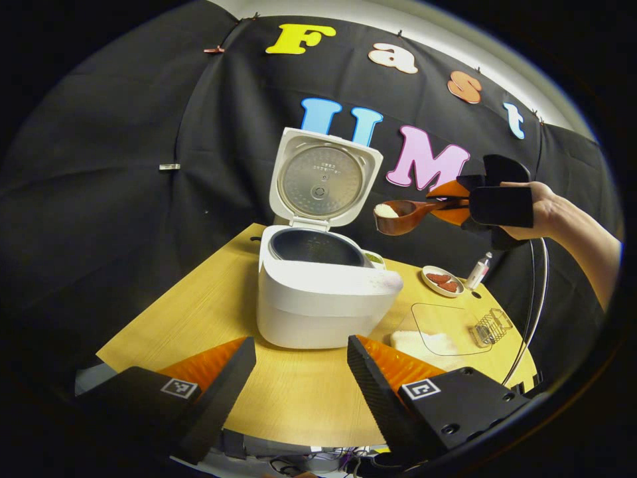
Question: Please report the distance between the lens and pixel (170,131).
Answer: 62.2cm.

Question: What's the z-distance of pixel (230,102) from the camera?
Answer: 69.1cm.

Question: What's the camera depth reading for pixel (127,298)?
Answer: 60.2cm.

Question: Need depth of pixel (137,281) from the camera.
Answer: 66.7cm.

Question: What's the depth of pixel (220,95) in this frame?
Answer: 67.2cm.

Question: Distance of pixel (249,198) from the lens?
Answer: 89.6cm.

